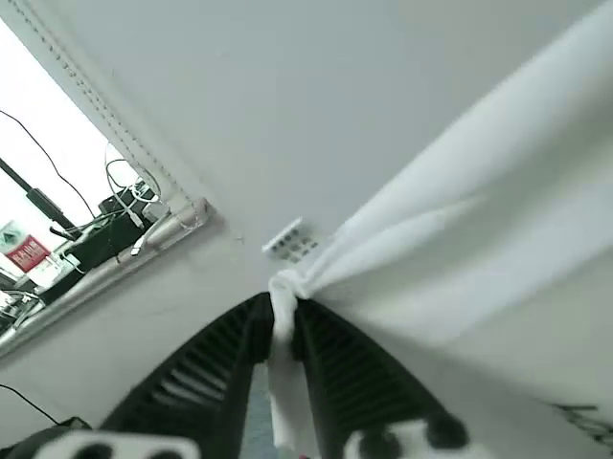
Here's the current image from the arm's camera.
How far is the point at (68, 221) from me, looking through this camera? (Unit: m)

0.887 m

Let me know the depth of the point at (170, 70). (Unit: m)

0.578 m

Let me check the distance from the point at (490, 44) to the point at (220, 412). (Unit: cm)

53.7 cm

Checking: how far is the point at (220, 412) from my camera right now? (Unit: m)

0.086 m

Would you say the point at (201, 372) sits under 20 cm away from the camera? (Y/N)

Y

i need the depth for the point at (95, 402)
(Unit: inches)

38.9 in

